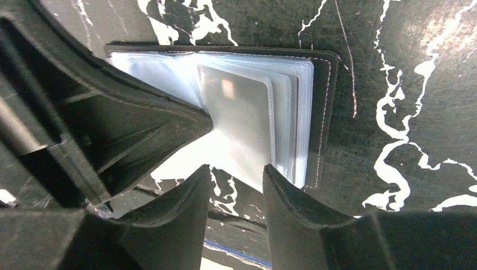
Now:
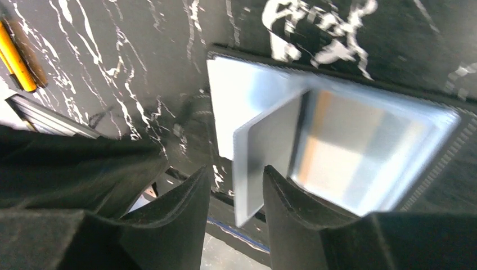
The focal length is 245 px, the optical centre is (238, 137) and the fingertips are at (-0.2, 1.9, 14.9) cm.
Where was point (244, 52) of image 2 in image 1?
[135, 44]
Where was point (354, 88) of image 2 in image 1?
[229, 57]
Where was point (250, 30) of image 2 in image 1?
[132, 19]
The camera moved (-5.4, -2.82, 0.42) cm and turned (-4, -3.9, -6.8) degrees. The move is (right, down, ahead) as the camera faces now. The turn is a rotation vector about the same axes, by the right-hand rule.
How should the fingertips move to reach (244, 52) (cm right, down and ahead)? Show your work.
Match in image 1: (135, 44)
Lens distortion: small
Corrected for the turn = (135, 44) rotated by (4, 3.9, 6.8) degrees = (164, 16)
Disparity in x = 164 - 244 = -80 px
Pixels from centre = 164 - 238 = -74 px
Depth = (focal length · move right - pixels from centre · move ahead) / disparity = (245 · (-5.4) - (-74) · 0.42) / (-80) = (-1323 - (-31.08)) / (-80) = -1291.92 / (-80) = 16.1 cm
Right of the camera = (x - centre x) · depth / focal length = (244 - 238) · 16.1 / 245 = 0.4 cm
Down from the camera = (y - centre y) · depth / focal length = (52 - 137) · 16.1 / 245 = -5.6 cm
From the fingertips = (right, down, depth) - fingertips = (0.4, -5.6, 16.1) - (-0.2, 1.9, 14.9) = (0.6, -7.5, 1.2) cm
Would the fingertips close on that exact spot? no
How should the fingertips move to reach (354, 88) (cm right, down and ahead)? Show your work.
Match in image 1: (229, 57)
Lens distortion: small
Corrected for the turn = (229, 57) rotated by (4, 3.9, 6.8) degrees = (256, 38)
Disparity in x = 256 - 354 = -98 px
Pixels from centre = 256 - 238 = 18 px
Depth = (focal length · move right - pixels from centre · move ahead) / disparity = (245 · (-5.4) - 18 · 0.42) / (-98) = (-1323 - 7.56) / (-98) = -1330.56 / (-98) = 13.6 cm
Right of the camera = (x - centre x) · depth / focal length = (354 - 238) · 13.6 / 245 = 6.4 cm
Down from the camera = (y - centre y) · depth / focal length = (88 - 137) · 13.6 / 245 = -2.7 cm
From the fingertips = (right, down, depth) - fingertips = (6.4, -2.7, 13.6) - (-0.2, 1.9, 14.9) = (6.6, -4.6, -1.3) cm
Would the fingertips close on that exact spot? no
